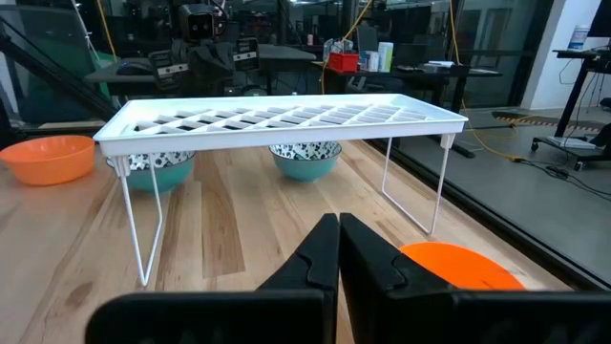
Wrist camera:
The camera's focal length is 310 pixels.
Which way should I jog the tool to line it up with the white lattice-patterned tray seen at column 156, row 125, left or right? left
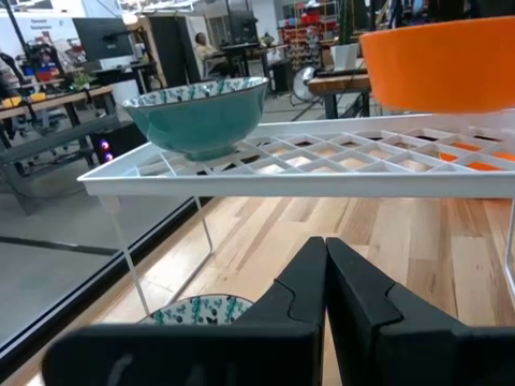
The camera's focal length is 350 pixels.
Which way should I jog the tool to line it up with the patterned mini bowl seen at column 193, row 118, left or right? left
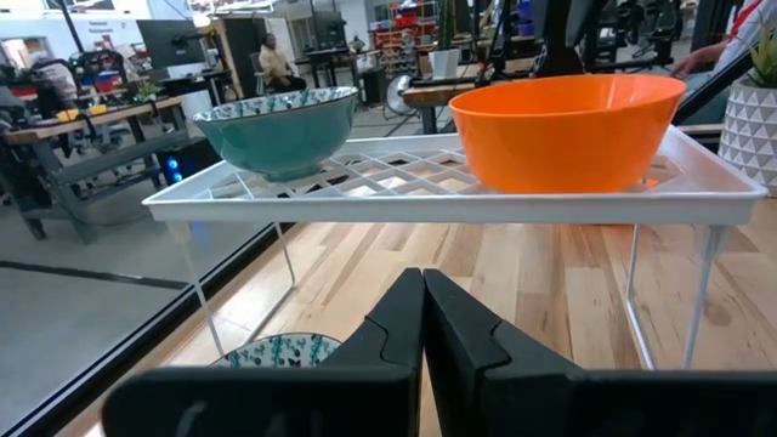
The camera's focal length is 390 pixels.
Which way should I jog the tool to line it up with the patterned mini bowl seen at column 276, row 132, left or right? left
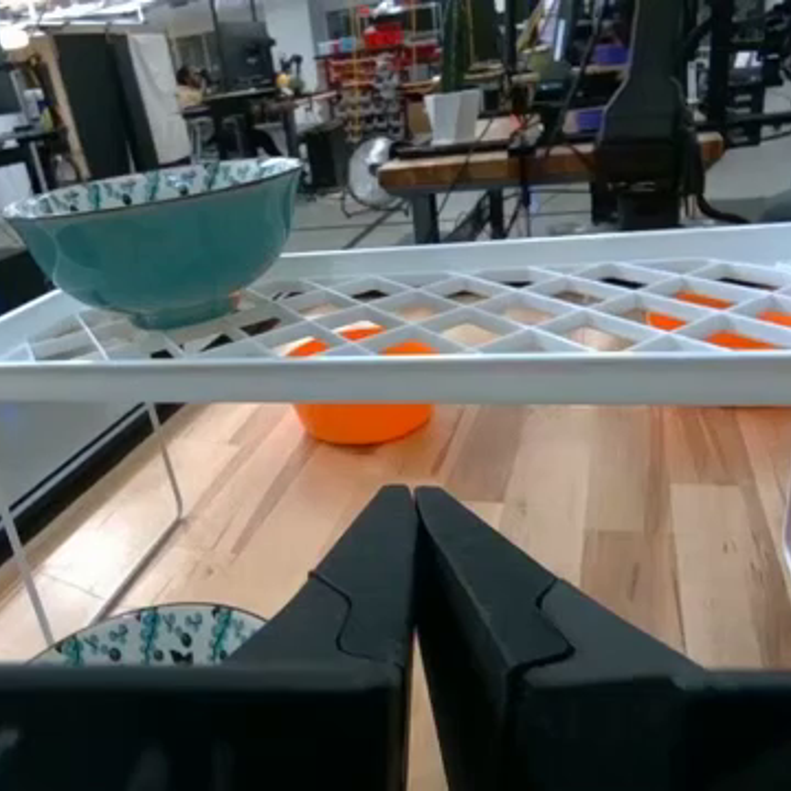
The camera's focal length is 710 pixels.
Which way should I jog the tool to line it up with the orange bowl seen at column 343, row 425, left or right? left
